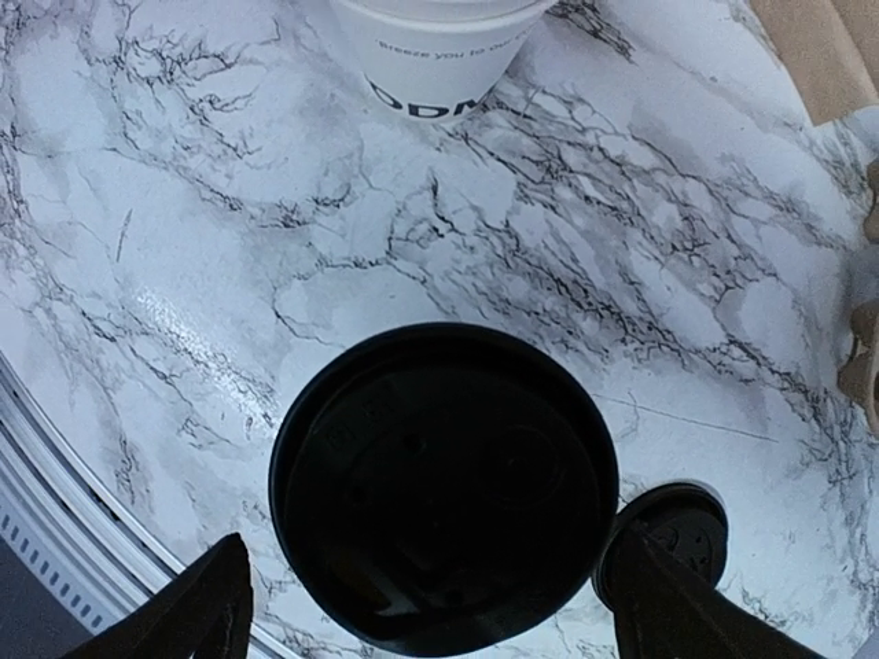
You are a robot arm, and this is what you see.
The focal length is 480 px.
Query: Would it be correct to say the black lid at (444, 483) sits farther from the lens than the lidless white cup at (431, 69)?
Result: No.
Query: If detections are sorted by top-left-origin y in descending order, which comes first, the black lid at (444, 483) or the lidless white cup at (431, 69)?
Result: The black lid.
